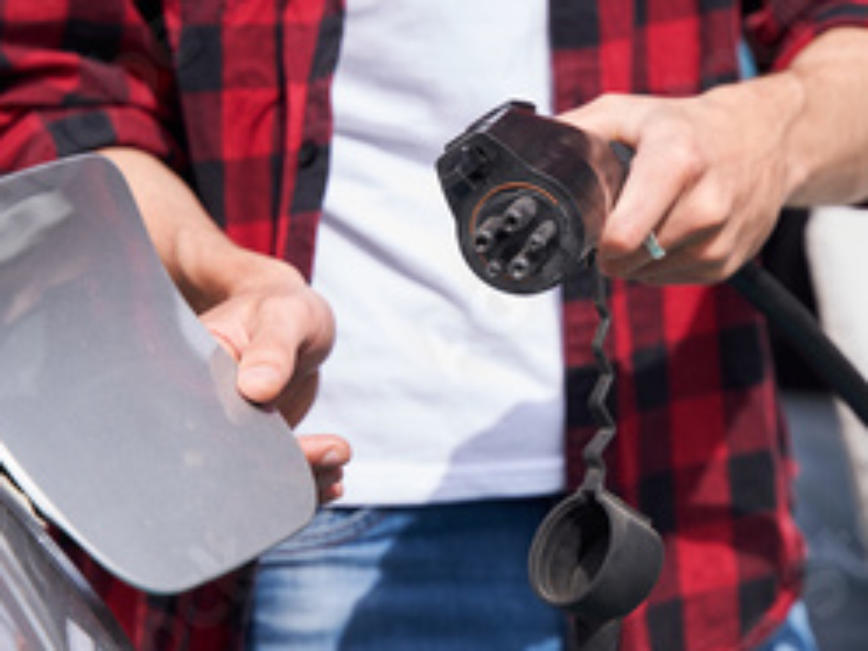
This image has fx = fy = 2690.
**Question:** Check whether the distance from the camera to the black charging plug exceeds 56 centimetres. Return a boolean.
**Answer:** True

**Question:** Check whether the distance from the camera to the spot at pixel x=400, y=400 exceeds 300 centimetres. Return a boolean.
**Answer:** False

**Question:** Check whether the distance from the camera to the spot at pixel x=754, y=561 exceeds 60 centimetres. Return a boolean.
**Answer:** True

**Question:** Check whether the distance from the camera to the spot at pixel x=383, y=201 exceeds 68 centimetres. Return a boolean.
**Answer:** True

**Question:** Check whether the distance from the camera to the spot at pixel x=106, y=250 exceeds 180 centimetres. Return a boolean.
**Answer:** False

